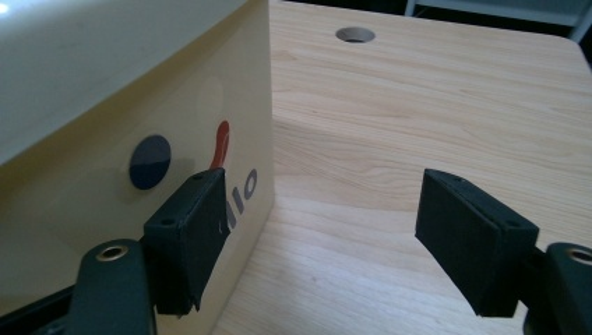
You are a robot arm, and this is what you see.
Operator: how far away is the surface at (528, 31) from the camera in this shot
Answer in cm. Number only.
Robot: 155.8
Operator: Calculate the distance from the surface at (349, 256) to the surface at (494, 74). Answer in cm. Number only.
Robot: 26.6
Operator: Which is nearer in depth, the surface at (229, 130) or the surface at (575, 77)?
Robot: surface at (229, 130)
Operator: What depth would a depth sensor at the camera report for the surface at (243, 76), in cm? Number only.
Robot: 12.5
